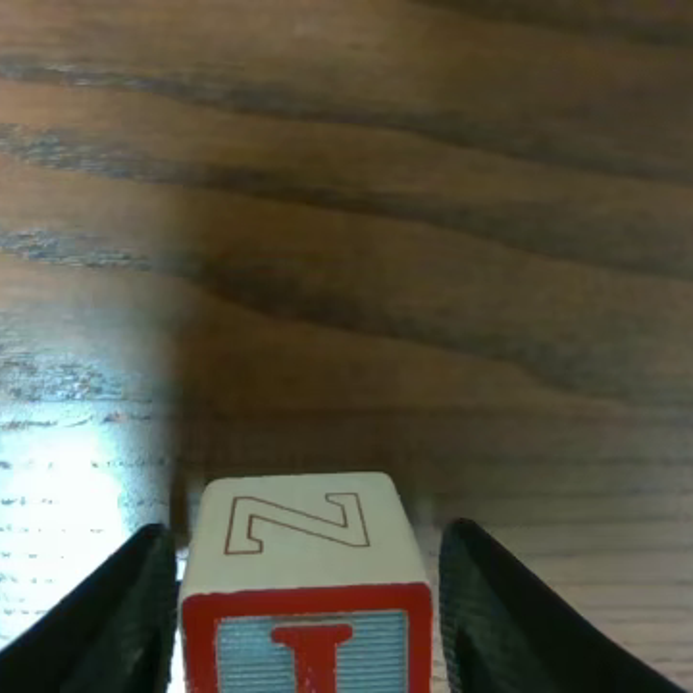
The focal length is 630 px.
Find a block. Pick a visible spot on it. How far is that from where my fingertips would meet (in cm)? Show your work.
Where the fingertips would meet: at (299, 572), depth ≈ 9.5 cm
Block: at (308, 613), depth ≈ 7.2 cm
Ahead = object depth - fingertip depth = 7.2 - 9.5 = -2.3 cm
Right of the fingertips ≈ 0.1 cm
Down from the fingertips ≈ -0.4 cm
Distance = √(ahead² + right² + down²) = √((-2.3)² + 0.1² + (-0.4)²) = 2.3 cm
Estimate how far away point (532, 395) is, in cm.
9.9
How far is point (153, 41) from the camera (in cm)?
8.7
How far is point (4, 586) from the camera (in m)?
0.10
